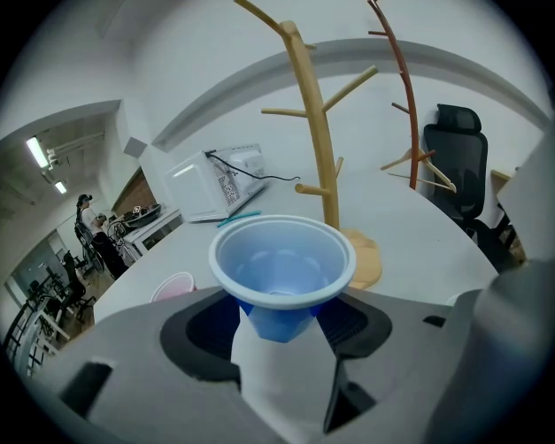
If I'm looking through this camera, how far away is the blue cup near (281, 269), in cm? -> 9.9 centimeters from the camera.
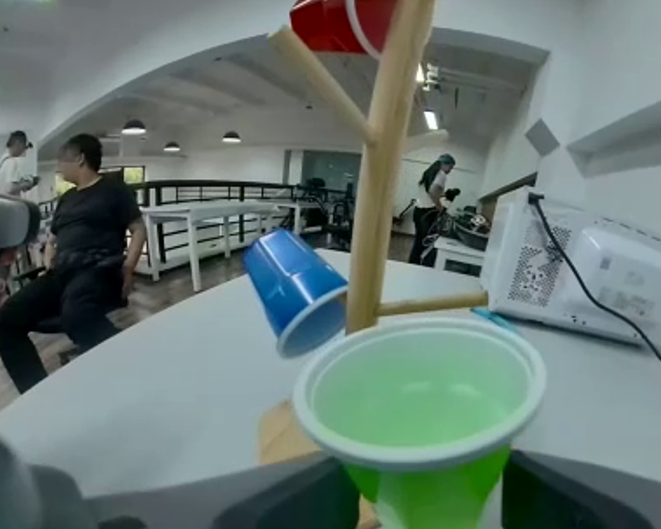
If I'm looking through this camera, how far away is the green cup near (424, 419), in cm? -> 7.9 centimeters from the camera.
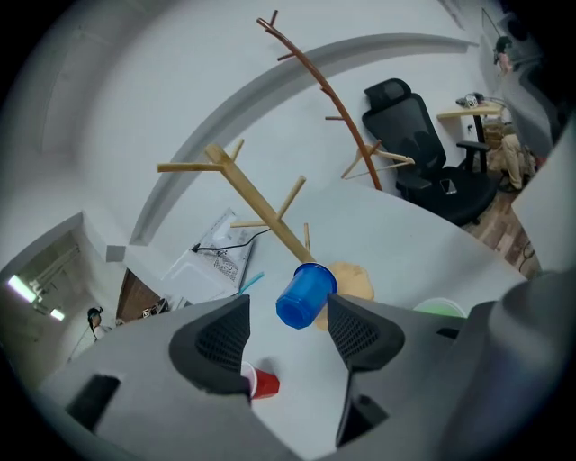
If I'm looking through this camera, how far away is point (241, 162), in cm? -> 80.6 centimeters from the camera.
